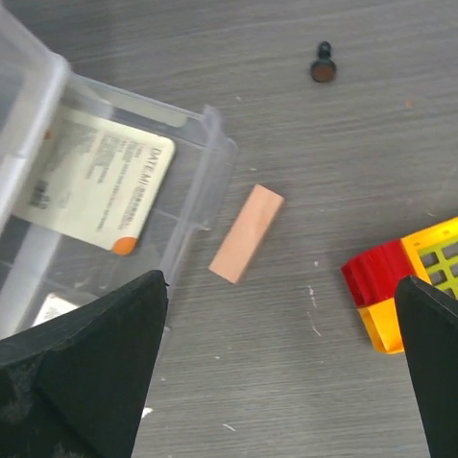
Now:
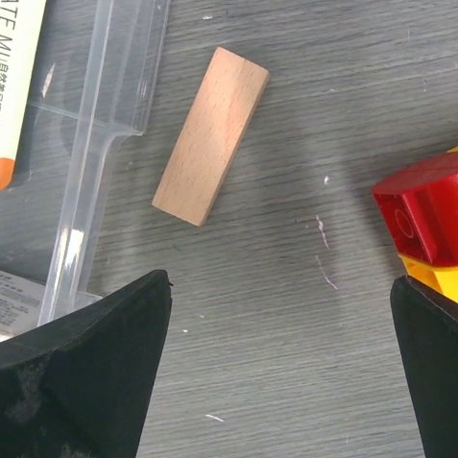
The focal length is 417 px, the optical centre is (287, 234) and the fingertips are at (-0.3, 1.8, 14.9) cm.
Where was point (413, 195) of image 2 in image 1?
[354, 262]
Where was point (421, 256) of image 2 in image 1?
[362, 302]
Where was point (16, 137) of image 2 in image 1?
[140, 226]
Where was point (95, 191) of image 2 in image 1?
[179, 257]
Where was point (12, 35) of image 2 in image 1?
[151, 174]
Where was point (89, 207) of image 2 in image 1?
[173, 268]
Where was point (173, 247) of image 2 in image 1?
[217, 299]
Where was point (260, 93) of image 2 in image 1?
[279, 210]
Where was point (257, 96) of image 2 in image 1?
[277, 211]
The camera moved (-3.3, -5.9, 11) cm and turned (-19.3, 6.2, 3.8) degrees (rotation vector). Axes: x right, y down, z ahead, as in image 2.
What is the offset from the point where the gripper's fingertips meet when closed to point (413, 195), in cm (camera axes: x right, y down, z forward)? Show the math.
Match in image 1: (354, 262)
Lens distortion: small
Without the rotation = (354, 262) rotated by (19.3, -6.2, -3.8) degrees = (306, 116)
Parallax in x = 306 - 413 = -107 px
Pixels from centre = 306 - 287 = 19 px
Depth = (focal length * move right - pixels from centre * move ahead) / parallax = (417 * (-3.3) - 19 * 11) / (-107) = (-1376.1 - 209) / (-107) = -1585.1 / (-107) = 14.8 cm
Right of the camera = (x - centre x) * depth / focal length = (413 - 287) * 14.8 / 417 = 4.5 cm
Down from the camera = (y - centre y) * depth / focal length = (195 - 234) * 14.8 / 417 = -1.4 cm
Offset = (right, down, depth) - fingertips = (4.5, -1.4, 14.8) - (-0.3, 1.8, 14.9) = (4.8, -3.2, -0.1) cm
Between the fingers? no
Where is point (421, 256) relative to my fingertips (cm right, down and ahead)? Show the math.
Match in image 1: (362, 302)
Lens distortion: small
Without the rotation = (362, 302) rotated by (19.3, -6.2, -3.8) degrees = (316, 157)
Parallax in x = 316 - 421 = -105 px
Pixels from centre = 316 - 287 = 29 px
Depth = (focal length * move right - pixels from centre * move ahead) / parallax = (417 * (-3.3) - 29 * 11) / (-105) = (-1376.1 - 319) / (-105) = -1695.1 / (-105) = 16.1 cm
Right of the camera = (x - centre x) * depth / focal length = (421 - 287) * 16.1 / 417 = 5.2 cm
Down from the camera = (y - centre y) * depth / focal length = (256 - 234) * 16.1 / 417 = 0.8 cm
Offset = (right, down, depth) - fingertips = (5.2, 0.8, 16.1) - (-0.3, 1.8, 14.9) = (5.5, -1.0, 1.2) cm
Between the fingers? no
